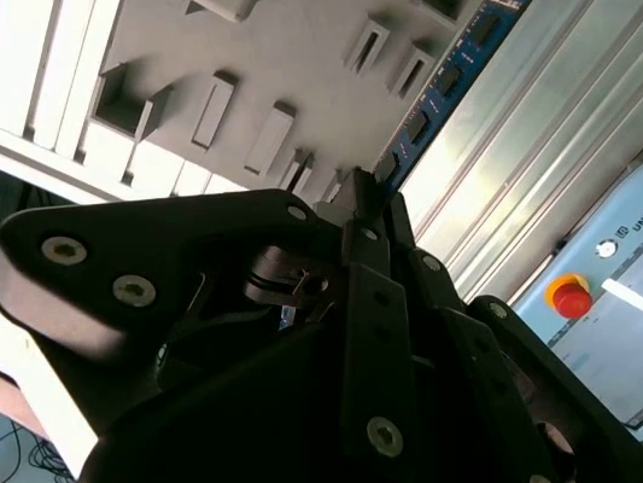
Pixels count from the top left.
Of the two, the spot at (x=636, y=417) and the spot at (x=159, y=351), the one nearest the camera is the spot at (x=159, y=351).
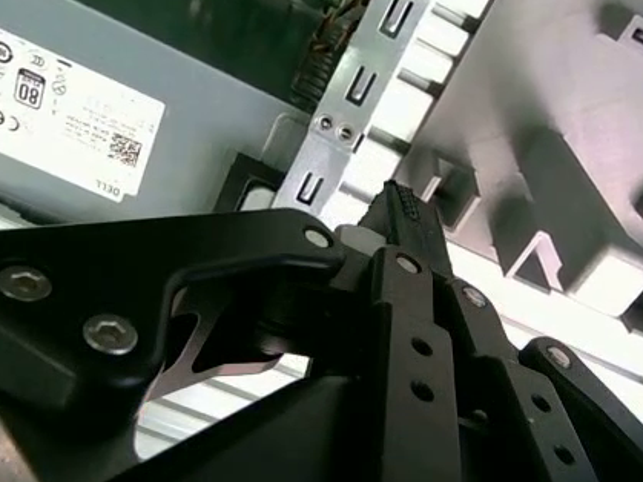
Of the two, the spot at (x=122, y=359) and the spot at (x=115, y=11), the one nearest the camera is the spot at (x=122, y=359).
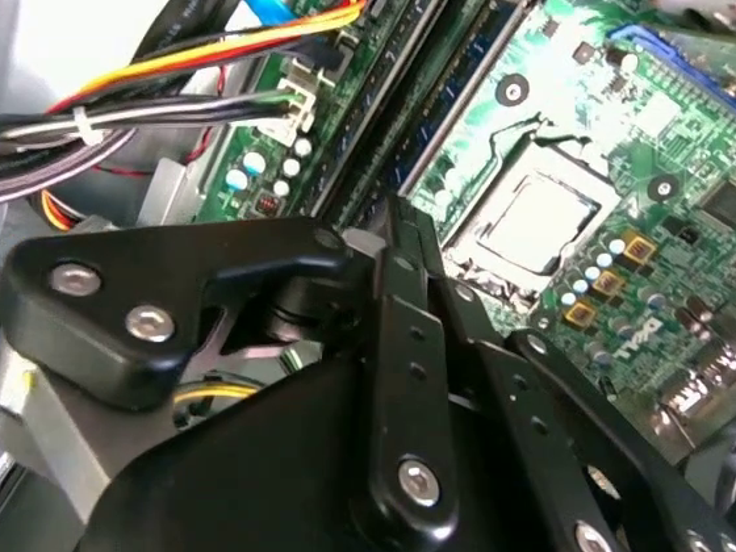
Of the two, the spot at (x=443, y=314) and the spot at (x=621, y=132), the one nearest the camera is the spot at (x=443, y=314).
